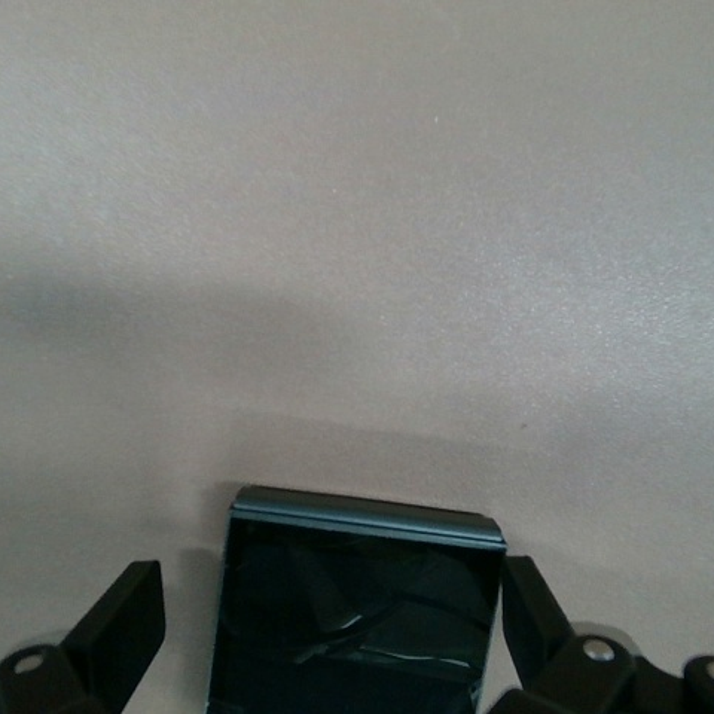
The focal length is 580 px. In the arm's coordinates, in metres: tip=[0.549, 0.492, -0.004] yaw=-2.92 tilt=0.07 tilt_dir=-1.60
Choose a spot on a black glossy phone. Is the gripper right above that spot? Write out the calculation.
Black glossy phone: pixel (353, 610)
Spot straight below the gripper: (333, 568)
Offset right in the image ≈ 0.006 m
Offset up in the image ≈ 0.000 m
Image right, in the arm's axes = (cos(yaw), sin(yaw)) = (cos(-2.92), sin(-2.92)) = (-0.976, -0.220)
Image up, in the arm's axes = (-sin(yaw), cos(yaw)) = (0.220, -0.976)
Move = offset right × image right + offset up × image up = 0.006 × (-0.976, -0.220) + 0.000 × (0.220, -0.976) = (-0.006, -0.001) m
Target = tip + move = (0.549, 0.492) + (-0.006, -0.001) = (0.543, 0.491) m
Distance to move = √((-0.006)² + (-0.001)²) = 0.006 m
Lined up (within 0.02 m)? 0.006 < 0.02, so yes
